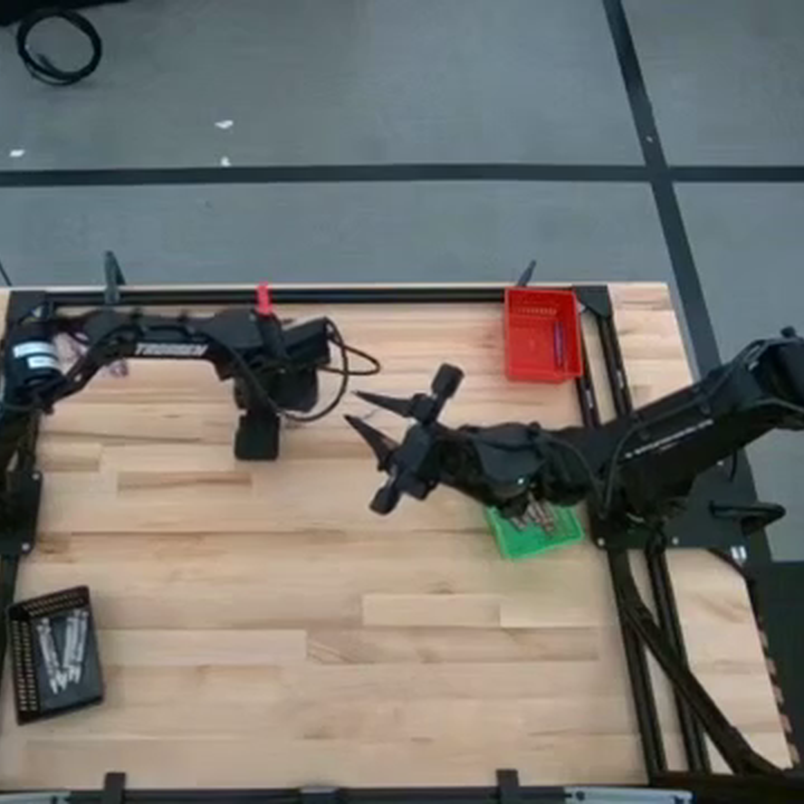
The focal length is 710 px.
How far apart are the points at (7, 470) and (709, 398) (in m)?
0.80
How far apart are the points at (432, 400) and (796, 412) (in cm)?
34.1
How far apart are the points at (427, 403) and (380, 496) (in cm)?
11.5
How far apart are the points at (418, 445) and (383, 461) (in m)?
0.08
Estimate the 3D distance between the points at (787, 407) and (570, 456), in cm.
19.8
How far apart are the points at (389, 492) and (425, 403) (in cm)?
10.5
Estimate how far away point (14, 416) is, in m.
0.80
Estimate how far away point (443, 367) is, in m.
0.76
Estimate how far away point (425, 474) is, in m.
0.73
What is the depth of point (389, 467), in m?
0.80
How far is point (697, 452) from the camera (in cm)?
82.7
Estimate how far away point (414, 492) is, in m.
0.73
